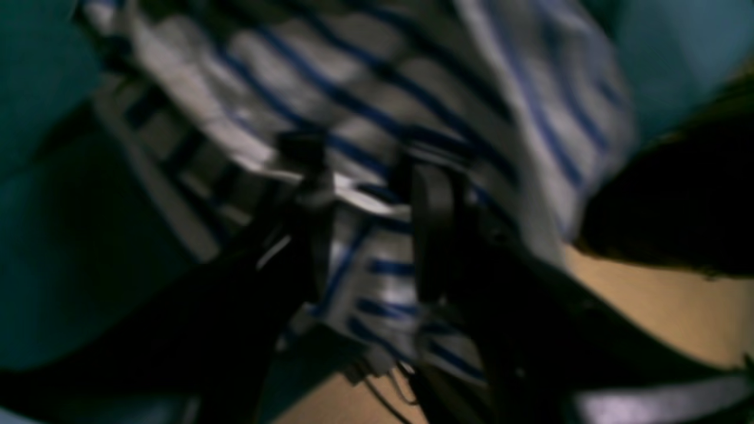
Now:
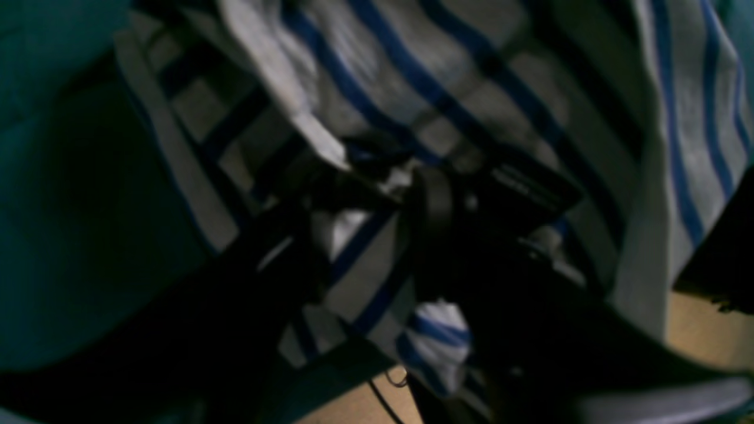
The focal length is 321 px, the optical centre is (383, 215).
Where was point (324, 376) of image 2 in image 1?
[303, 361]
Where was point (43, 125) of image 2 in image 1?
[38, 172]
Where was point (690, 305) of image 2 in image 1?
[686, 281]
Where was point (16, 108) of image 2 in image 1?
[14, 161]
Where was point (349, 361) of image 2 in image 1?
[324, 345]
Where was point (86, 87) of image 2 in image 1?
[72, 137]
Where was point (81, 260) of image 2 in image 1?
[78, 282]
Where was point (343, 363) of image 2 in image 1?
[319, 347]
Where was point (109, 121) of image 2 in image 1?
[93, 162]
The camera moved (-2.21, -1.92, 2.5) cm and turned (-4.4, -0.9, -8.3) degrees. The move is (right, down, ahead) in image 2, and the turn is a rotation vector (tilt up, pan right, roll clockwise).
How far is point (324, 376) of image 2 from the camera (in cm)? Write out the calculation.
Same point in image 1: (303, 361)
Lens distortion: small
Without the rotation = (303, 361) rotated by (4.4, 0.9, 8.3) degrees = (293, 320)
Disparity in y = 320 - 376 = -56 px
Pixels from centre = 320 - 215 = 105 px
Depth = (focal length · move down - pixels from centre · move ahead) / disparity = (321 · (-1.92) - 105 · 2.5) / (-56) = (-616.32 - 262.5) / (-56) = -878.82 / (-56) = 15.7 cm
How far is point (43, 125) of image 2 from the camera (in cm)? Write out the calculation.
Same point in image 1: (38, 172)
Lens distortion: too large to triangulate
Depth by eye ≈ 12.2 cm
